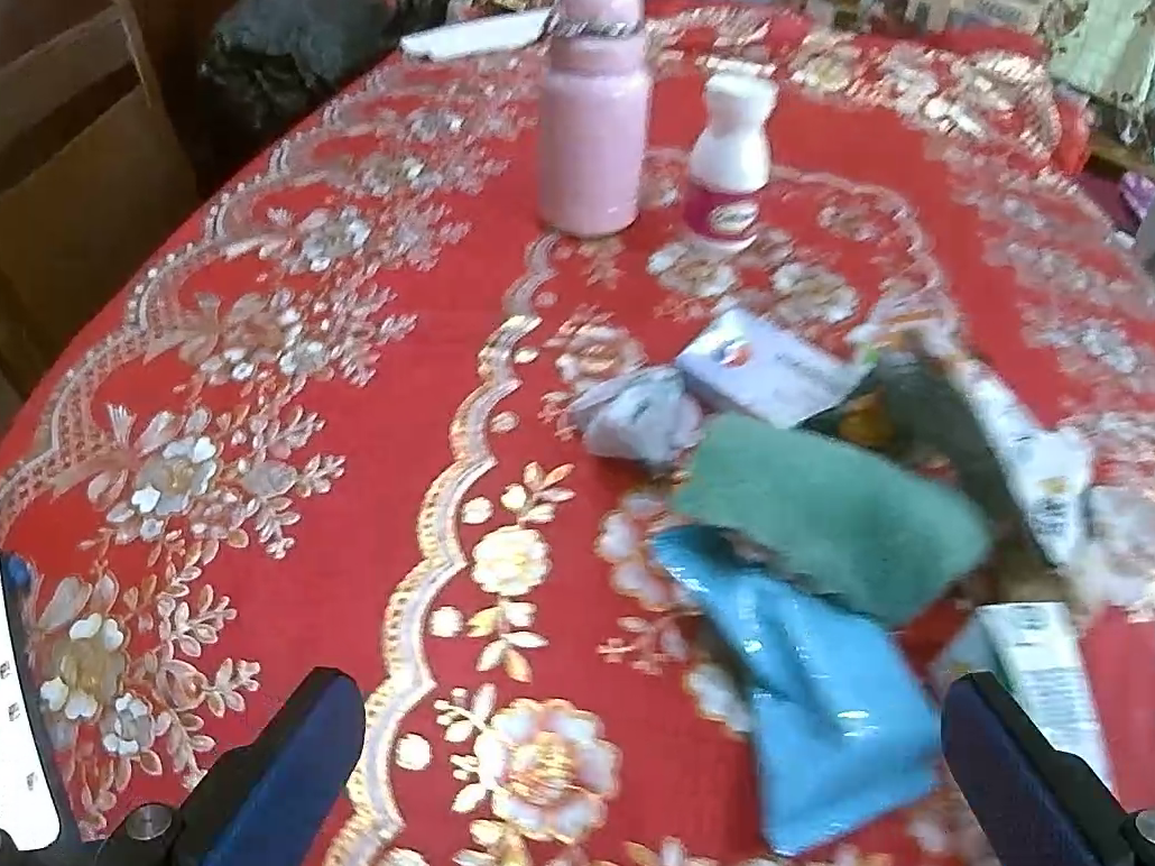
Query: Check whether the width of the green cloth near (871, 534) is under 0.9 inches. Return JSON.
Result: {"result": false}
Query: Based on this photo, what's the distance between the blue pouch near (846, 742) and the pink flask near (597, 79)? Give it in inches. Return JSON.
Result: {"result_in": 13.9}
